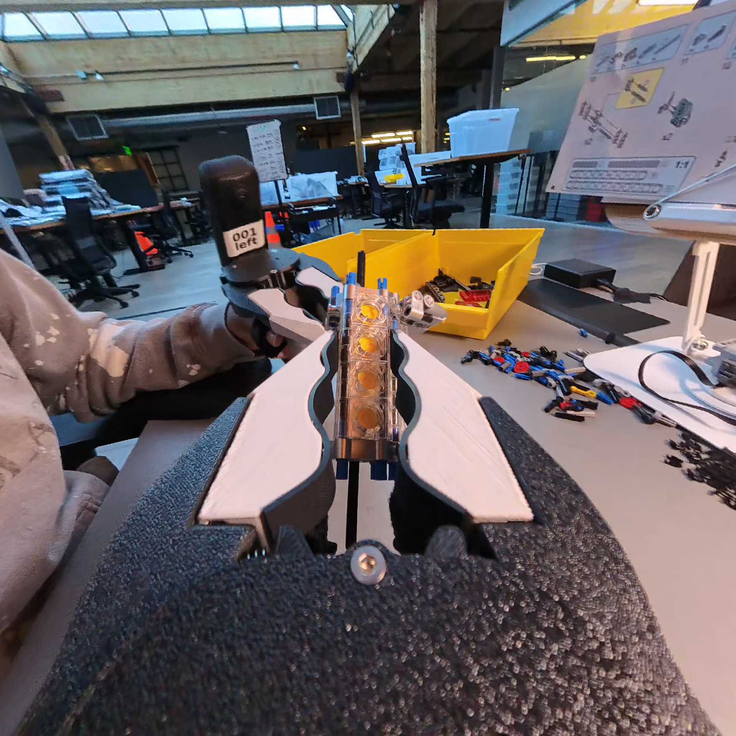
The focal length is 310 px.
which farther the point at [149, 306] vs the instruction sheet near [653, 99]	The point at [149, 306].
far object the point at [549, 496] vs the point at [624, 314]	The point at [624, 314].
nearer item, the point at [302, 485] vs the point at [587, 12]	The point at [302, 485].
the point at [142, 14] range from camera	482 cm.
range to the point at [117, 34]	497 cm.
